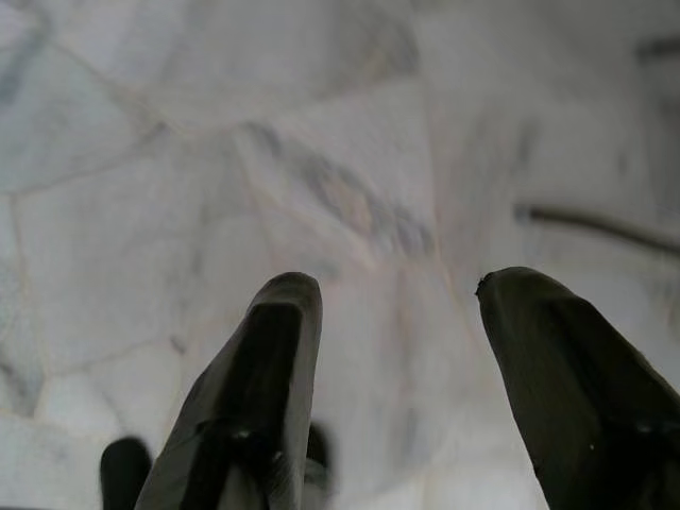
Question: Less than 1000mm from the camera: is that where point (174,259) is?
Answer: Yes.

Question: please estimate depth for point (532,71)
(in mm)
Answer: 837

Question: Give me the depth of point (256,254). (in mm)
Answer: 667

Question: Checking: how far is point (201,107) from my camera right now? (in mm)
Answer: 790

